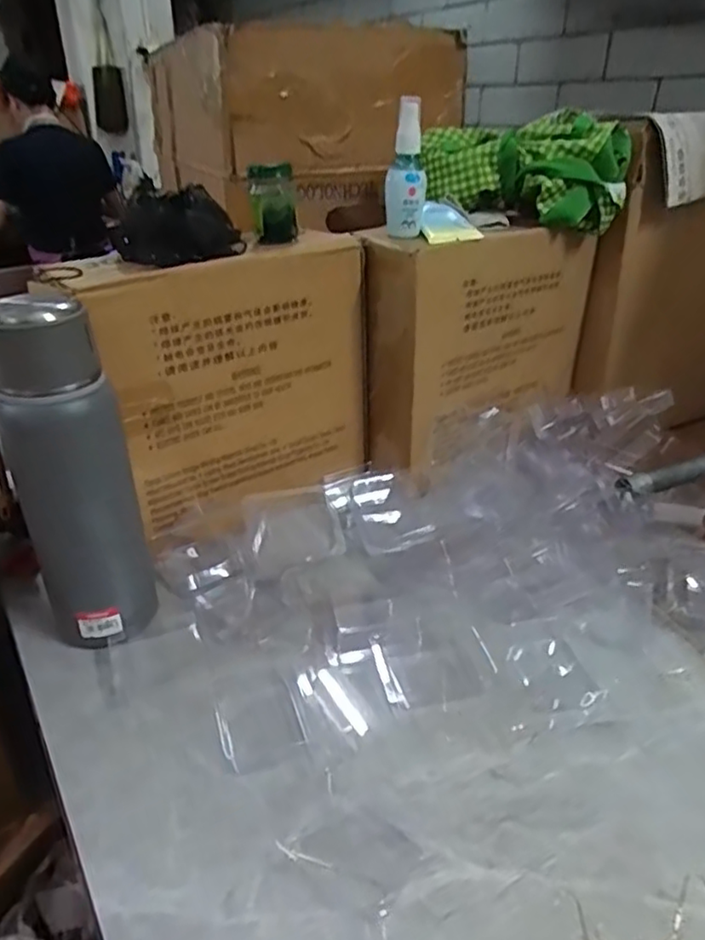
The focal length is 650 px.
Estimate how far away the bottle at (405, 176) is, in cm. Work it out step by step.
Edges: (405, 95), (405, 239)
Physical size ≈ 13.7 cm
Apparent size = 239 - 95 = 144 px
Distance from the camera = focal length * physical size / apparent size = 650 * 13.7 / 144 = 61.8 cm
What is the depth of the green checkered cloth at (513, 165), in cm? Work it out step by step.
Edges: (420, 149), (627, 180)
Physical size ≈ 22.3 cm
Apparent size = sqrt((627 - 420)^2 + (180 - 149)^2) = 209 px
Distance from the camera = focal length * physical size / apparent size = 650 * 22.3 / 209 = 69.4 cm
